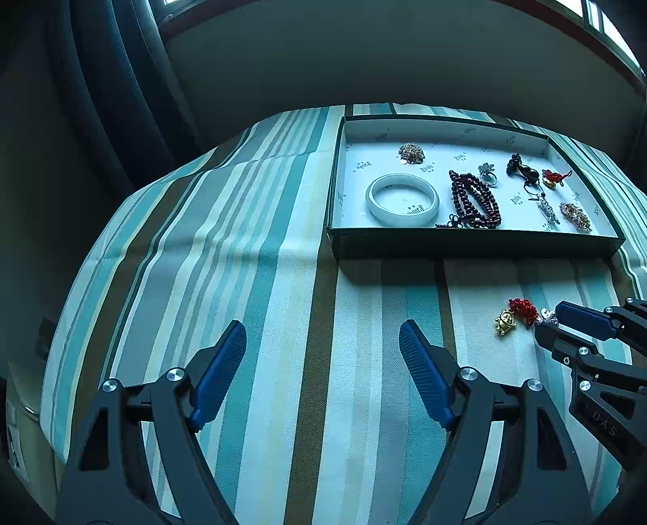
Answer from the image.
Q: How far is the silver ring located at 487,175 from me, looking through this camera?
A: I'd estimate 231 millimetres.
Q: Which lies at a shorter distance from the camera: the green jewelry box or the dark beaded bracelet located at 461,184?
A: It's the green jewelry box.
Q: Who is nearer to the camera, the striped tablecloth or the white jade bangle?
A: The striped tablecloth, by the look of it.
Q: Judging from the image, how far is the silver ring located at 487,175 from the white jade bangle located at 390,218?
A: It's about 153 millimetres.
